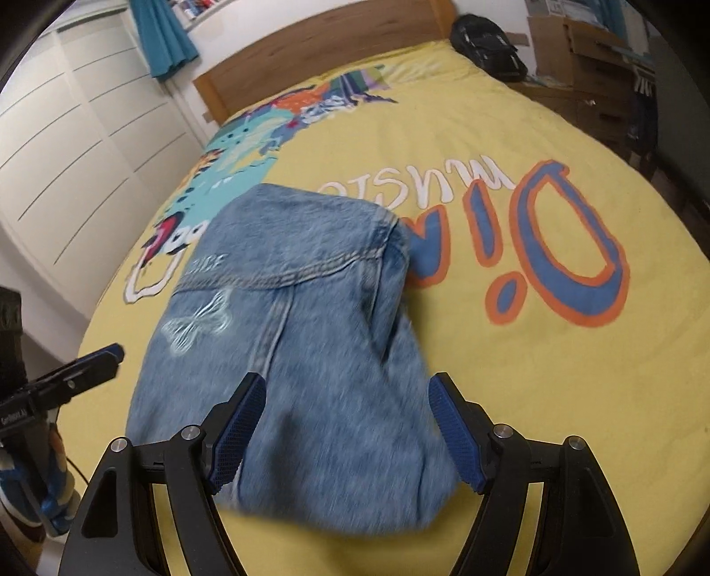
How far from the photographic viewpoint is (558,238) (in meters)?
0.198

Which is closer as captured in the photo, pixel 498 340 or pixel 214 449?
pixel 214 449

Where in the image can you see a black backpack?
[488,40]

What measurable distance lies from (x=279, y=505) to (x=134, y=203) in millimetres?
1583

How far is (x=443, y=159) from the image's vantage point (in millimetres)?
341

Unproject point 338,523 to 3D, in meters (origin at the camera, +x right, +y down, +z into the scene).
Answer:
(-0.006, 0.101, 0.096)

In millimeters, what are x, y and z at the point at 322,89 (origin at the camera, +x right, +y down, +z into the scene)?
(-123, -917, 908)

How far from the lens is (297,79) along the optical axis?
3.605ft

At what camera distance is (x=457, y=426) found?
7.9 centimetres

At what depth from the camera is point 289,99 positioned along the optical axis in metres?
0.953

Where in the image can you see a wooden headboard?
(337,48)

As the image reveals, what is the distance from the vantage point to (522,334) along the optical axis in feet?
0.549

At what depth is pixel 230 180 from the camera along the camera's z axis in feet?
2.015

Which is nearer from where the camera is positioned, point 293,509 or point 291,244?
point 293,509

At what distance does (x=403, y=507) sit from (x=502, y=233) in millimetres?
235

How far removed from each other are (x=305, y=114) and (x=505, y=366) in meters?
1.061

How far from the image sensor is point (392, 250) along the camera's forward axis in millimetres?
171

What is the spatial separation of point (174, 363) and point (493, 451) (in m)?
0.194

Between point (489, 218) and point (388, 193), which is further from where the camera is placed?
point (388, 193)
